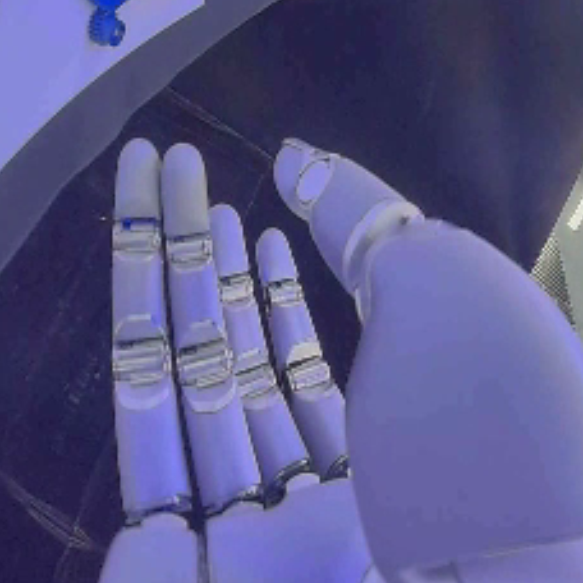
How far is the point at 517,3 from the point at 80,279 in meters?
1.148

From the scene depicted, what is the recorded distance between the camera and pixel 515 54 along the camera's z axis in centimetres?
67.6

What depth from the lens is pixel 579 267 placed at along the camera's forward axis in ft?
5.177

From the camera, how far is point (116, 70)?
0.852 feet

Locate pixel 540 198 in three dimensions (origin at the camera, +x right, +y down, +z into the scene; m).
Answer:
(0.789, -0.241, 0.892)

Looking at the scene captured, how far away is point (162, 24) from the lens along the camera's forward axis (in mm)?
283

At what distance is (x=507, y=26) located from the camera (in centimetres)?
64.3

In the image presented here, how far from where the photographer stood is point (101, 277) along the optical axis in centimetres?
73.3

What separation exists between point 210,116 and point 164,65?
0.605 m

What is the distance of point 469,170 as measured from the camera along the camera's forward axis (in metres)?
0.882

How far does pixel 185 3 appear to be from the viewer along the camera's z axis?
299 mm

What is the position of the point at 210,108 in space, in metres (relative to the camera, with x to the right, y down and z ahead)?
(-0.232, -0.386, 0.889)

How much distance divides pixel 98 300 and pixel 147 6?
0.591m

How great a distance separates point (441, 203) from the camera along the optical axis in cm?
95.4

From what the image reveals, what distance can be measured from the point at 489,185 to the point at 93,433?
44.67 inches

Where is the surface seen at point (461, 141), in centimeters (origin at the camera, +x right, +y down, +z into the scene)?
(46.0, -33.7, 83.8)
